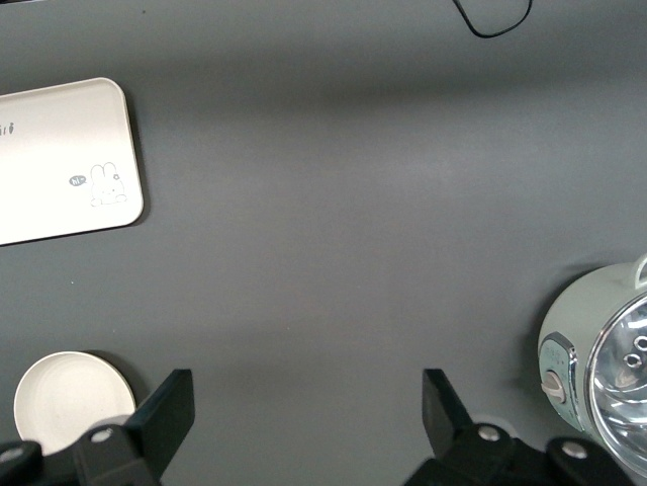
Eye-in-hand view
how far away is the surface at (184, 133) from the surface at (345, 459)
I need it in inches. 22.0
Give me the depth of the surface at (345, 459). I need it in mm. 607
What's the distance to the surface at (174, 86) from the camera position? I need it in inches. 22.9
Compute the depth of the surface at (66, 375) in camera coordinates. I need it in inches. 24.6
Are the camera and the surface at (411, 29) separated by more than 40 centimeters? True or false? True.
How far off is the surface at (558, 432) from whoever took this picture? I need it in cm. 57.9
